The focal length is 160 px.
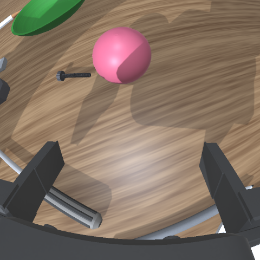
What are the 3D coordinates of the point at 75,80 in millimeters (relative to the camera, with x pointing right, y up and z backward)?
(-49, 44, -134)

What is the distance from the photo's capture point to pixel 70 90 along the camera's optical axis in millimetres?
133

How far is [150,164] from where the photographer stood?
0.110 meters

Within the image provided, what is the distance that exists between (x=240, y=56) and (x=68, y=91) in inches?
6.55

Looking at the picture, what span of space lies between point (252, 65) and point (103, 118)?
14.8cm

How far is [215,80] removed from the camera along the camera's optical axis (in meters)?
0.117

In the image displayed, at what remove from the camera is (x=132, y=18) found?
14.5 cm

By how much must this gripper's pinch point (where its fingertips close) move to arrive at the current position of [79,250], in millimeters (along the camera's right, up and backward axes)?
(-11, -10, 73)

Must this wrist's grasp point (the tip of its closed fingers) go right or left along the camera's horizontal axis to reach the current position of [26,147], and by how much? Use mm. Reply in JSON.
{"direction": "left", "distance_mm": 95}

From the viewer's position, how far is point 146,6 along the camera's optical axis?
0.148 m

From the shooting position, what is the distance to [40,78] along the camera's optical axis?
142 mm

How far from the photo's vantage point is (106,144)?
4.63 inches

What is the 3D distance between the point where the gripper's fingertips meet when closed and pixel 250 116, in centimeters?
10.4

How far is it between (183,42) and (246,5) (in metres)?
0.149

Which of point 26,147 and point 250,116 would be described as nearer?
point 250,116

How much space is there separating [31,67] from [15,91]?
3.1cm

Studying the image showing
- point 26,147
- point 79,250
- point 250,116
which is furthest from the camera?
point 26,147

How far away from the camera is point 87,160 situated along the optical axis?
117mm

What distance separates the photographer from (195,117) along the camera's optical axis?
0.113m

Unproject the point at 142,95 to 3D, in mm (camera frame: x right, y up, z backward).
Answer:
(10, 27, -122)

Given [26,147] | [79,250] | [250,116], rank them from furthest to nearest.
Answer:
[26,147], [250,116], [79,250]

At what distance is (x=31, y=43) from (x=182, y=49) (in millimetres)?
184

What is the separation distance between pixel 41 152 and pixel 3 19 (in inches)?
13.59

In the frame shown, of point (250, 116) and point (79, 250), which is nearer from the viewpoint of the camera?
point (79, 250)

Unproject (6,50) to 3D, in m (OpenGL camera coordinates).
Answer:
(-0.185, 0.114, -0.169)
